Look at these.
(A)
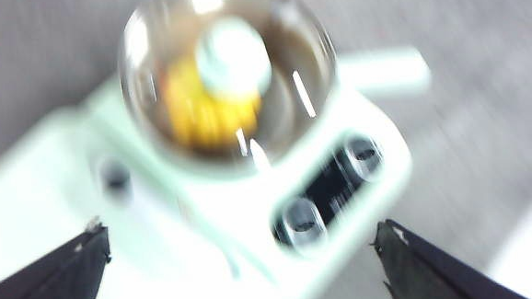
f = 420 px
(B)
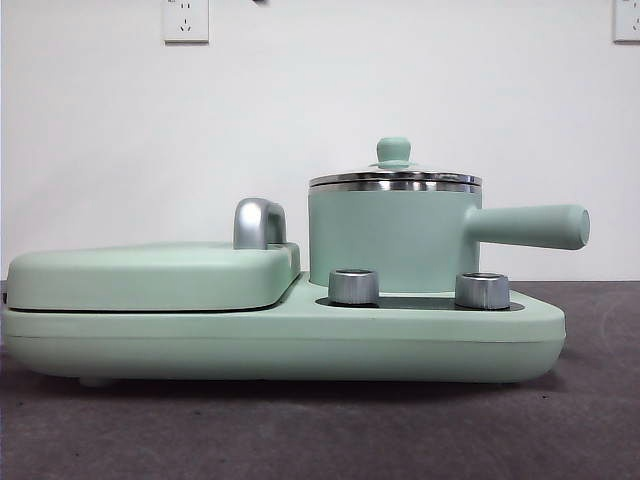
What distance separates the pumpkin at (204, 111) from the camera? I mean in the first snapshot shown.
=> About 12.0 inches
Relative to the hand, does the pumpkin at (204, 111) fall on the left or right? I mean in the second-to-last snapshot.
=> Left
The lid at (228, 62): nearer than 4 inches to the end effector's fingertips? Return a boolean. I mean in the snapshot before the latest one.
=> False
